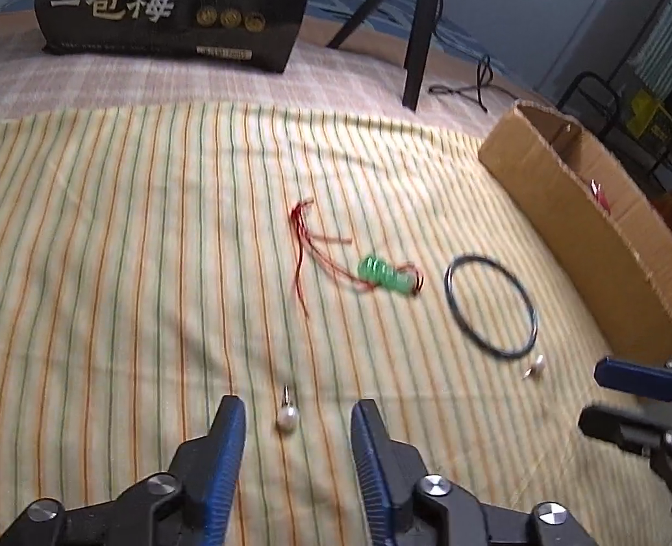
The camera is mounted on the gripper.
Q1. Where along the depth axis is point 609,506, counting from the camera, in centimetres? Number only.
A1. 17.2

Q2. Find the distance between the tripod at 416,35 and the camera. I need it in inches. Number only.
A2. 13.4

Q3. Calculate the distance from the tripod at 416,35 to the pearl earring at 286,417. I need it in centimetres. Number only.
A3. 36.4

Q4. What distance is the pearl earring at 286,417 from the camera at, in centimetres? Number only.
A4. 14.7

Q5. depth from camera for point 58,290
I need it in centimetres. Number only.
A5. 14.1

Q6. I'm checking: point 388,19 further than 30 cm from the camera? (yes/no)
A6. Yes.

